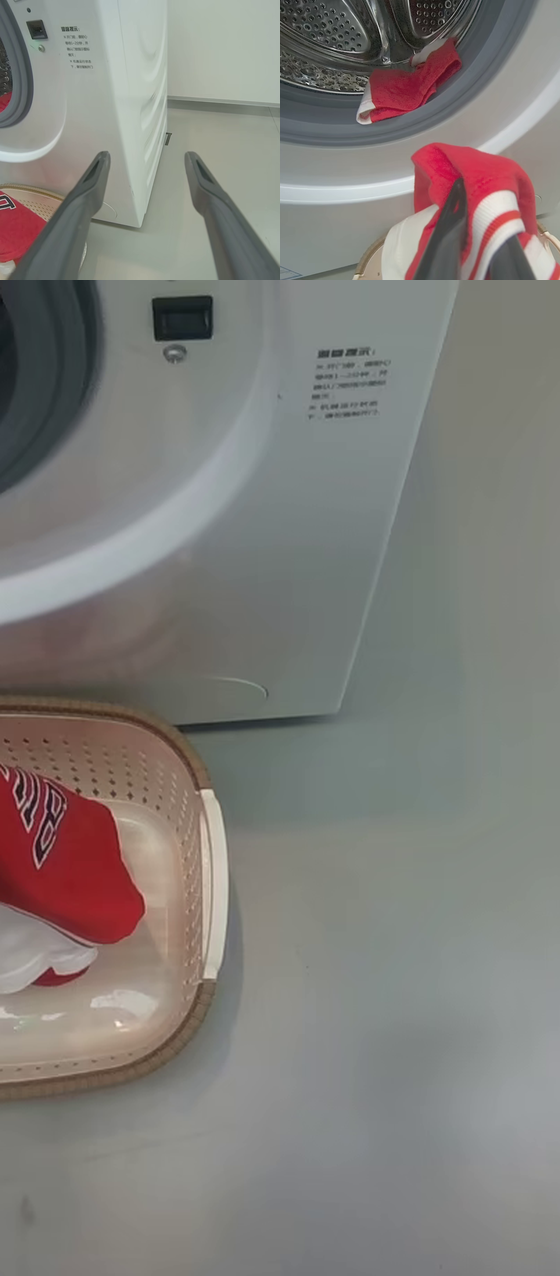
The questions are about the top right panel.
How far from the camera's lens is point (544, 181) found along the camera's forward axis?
305 mm

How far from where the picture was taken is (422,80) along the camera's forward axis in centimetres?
21.6

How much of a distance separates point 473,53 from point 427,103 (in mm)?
59

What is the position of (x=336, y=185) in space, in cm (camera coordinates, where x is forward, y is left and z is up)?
(26.8, 9.0, -5.1)

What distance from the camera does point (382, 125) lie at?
0.758 feet

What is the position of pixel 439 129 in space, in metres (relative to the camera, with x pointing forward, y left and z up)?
(0.237, -0.022, 0.011)

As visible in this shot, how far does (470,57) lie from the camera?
0.192 meters

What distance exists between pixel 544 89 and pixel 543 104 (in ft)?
0.047

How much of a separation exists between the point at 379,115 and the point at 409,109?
0.093 feet

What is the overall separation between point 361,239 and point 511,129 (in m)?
0.261

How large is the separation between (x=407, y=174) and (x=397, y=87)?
0.107m

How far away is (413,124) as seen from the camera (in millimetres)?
233

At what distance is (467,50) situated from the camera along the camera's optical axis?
0.654 ft

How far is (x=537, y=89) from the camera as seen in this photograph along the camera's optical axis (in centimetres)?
20.3

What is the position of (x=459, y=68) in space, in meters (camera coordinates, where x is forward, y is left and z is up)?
(0.198, -0.035, 0.062)

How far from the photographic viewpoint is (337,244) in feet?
1.105

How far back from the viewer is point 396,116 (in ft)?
0.735
